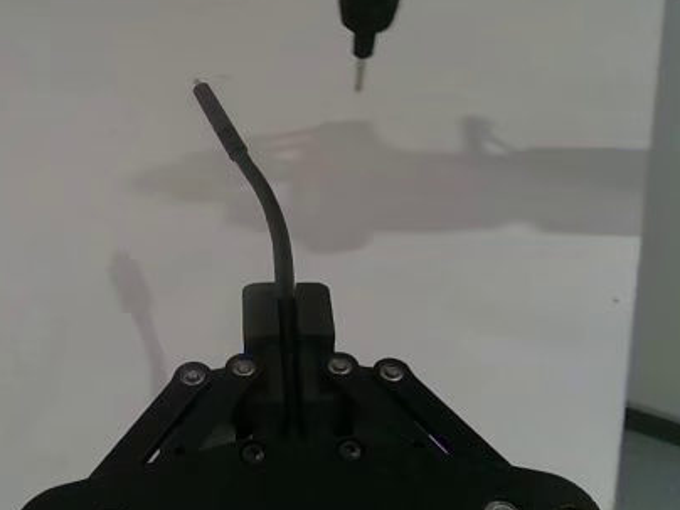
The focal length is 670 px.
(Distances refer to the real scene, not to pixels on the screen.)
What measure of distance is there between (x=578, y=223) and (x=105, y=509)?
0.905 ft

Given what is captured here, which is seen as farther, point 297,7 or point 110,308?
point 297,7

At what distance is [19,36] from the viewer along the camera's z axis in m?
0.45

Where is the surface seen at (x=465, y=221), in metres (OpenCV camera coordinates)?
(0.059, -0.016, 0.325)

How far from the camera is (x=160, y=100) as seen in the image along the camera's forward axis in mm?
394

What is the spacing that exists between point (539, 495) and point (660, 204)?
0.79m

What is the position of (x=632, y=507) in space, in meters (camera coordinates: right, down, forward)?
(0.414, 0.361, 0.989)

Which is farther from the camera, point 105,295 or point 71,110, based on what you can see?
point 71,110

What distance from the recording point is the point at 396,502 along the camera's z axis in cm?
10.3

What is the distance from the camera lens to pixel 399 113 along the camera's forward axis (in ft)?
1.26

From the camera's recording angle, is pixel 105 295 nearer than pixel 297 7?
Yes

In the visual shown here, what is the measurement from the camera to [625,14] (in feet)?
1.50

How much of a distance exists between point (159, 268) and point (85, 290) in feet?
0.12

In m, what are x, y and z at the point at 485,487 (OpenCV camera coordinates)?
(0.023, 0.037, 0.107)

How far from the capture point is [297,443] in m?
0.11

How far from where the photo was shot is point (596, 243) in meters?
0.32

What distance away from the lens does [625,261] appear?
0.31 meters

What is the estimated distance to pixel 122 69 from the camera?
416 mm

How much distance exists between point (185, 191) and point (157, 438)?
0.741 ft

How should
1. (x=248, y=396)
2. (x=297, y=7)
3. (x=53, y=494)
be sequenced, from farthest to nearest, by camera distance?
(x=297, y=7) → (x=248, y=396) → (x=53, y=494)

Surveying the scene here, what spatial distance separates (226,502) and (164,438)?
0.112 ft

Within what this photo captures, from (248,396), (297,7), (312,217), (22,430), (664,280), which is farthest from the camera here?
(664,280)

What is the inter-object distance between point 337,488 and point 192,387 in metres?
0.05
